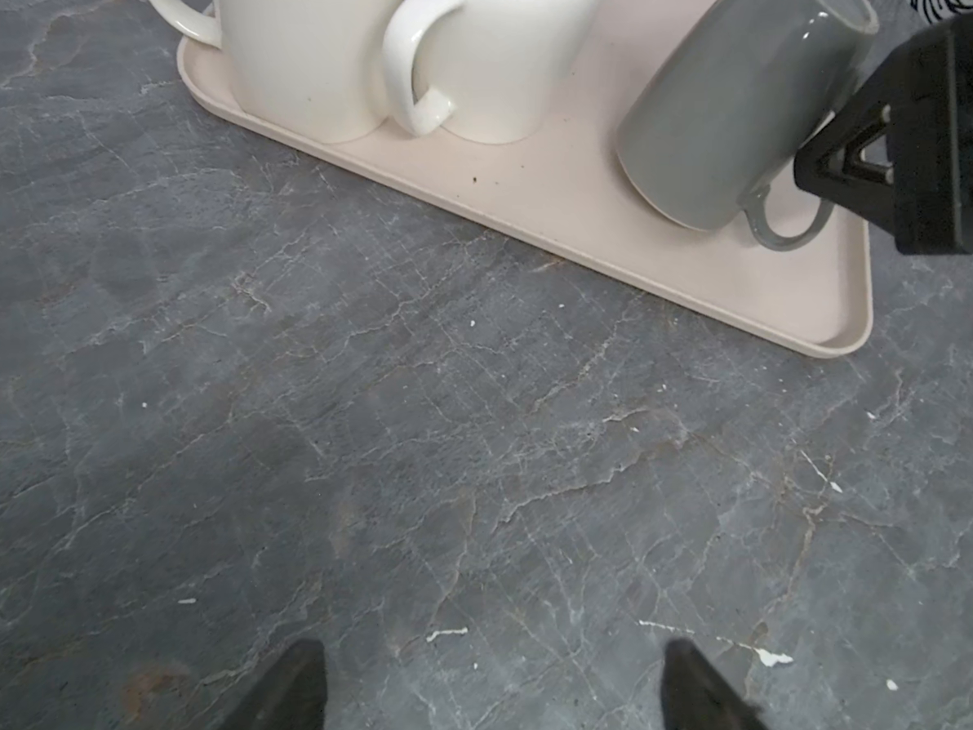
Which of the white mug near column 504, row 13 or the grey mug near column 733, row 82 would a right-to-left scan of the image pass over second?
Answer: the white mug
Sweeping across the picture rightward, which of the white mug near column 504, row 13 or the grey mug near column 733, row 82 gets touched last?
Answer: the grey mug
